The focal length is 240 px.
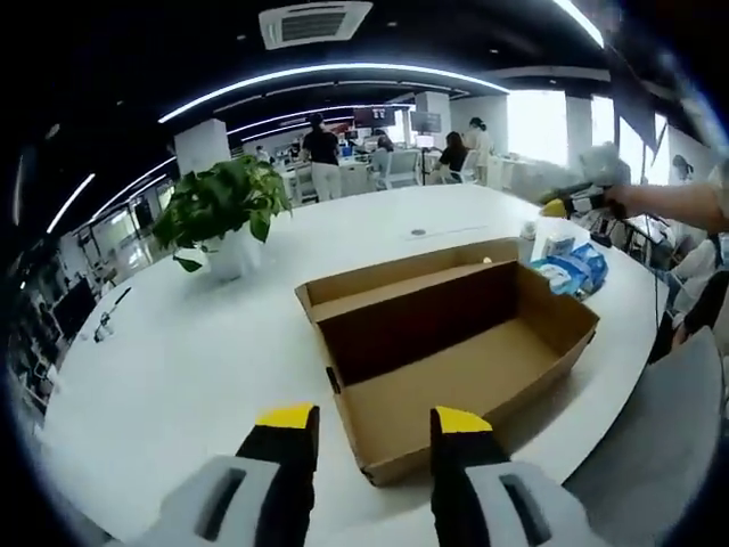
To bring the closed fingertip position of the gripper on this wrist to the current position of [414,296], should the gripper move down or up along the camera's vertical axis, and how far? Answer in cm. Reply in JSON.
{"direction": "up", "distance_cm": 5.2}

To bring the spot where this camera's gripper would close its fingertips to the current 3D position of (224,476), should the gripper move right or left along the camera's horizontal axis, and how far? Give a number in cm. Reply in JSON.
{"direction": "left", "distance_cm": 4.2}

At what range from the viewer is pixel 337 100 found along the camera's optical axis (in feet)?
15.25

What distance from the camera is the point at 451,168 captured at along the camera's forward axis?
2654 mm

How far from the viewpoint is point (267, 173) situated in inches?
19.93

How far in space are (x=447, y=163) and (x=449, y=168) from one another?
95 millimetres

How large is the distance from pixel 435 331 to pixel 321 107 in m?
6.80

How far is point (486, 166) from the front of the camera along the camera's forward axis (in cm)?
316.1

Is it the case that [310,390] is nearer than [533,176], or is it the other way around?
[310,390]

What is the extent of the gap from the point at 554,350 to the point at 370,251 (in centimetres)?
43.4

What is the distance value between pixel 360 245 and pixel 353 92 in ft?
20.68

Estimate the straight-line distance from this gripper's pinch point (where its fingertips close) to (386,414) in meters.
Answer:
0.14

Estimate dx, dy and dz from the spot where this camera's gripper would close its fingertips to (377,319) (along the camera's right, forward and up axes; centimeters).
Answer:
(0.4, 13.8, 2.7)

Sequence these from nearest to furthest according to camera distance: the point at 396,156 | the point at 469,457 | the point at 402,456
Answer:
the point at 469,457, the point at 402,456, the point at 396,156

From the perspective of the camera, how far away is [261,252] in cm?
63.8

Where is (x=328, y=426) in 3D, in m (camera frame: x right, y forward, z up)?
(-0.052, 0.233, -0.141)

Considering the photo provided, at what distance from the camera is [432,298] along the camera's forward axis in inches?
10.90

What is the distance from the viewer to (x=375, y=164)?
259.9cm

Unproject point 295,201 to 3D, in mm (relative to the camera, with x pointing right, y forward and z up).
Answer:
(-1110, 2996, 1333)

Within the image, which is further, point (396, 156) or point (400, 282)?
point (396, 156)

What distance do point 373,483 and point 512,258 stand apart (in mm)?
344

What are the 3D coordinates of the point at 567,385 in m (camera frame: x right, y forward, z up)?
(0.249, 0.222, -0.114)

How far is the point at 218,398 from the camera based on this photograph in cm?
26.1

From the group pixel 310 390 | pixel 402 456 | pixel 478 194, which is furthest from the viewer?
pixel 478 194

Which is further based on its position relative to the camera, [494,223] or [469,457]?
[494,223]

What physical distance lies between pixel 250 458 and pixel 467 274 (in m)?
0.29

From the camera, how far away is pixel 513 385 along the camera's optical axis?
24.1cm
